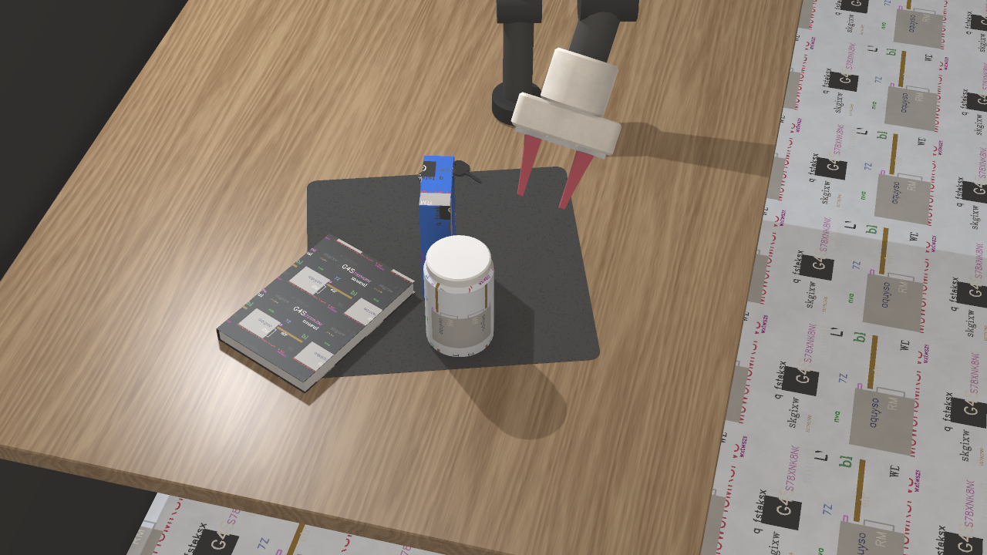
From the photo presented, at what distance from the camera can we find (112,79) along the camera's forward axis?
2.28 metres

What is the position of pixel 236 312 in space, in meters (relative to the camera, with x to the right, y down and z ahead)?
(-0.332, 0.045, 1.947)

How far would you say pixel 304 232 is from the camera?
6.834 ft

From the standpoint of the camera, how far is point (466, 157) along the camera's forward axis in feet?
7.20

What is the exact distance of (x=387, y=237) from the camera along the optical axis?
2.08 m

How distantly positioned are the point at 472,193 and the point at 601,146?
51.0cm

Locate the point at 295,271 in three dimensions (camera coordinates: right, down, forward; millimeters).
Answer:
(-262, -8, 1999)

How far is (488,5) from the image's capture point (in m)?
2.45

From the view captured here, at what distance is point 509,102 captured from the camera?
2226mm

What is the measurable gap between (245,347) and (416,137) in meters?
0.47

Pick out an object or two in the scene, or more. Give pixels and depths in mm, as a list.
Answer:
- book (316,312): 1947 mm

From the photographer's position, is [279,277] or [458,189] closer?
[279,277]

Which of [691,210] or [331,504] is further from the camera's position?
[691,210]

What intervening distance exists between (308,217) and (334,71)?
12.99 inches

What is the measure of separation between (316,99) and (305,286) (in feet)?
1.36

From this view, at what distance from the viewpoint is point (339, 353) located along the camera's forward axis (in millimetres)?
1911

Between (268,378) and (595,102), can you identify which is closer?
(595,102)

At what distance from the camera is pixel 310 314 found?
1944mm
